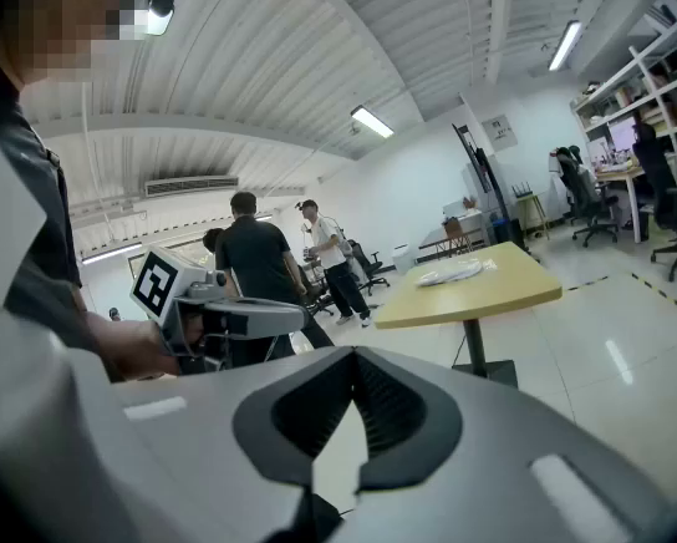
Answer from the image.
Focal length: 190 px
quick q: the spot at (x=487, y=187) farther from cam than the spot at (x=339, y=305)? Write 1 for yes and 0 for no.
0
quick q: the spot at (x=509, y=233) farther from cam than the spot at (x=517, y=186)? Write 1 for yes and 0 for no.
0
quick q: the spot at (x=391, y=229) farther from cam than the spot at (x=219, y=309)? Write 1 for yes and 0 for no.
1
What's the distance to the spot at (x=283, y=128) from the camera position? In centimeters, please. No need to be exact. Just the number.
235
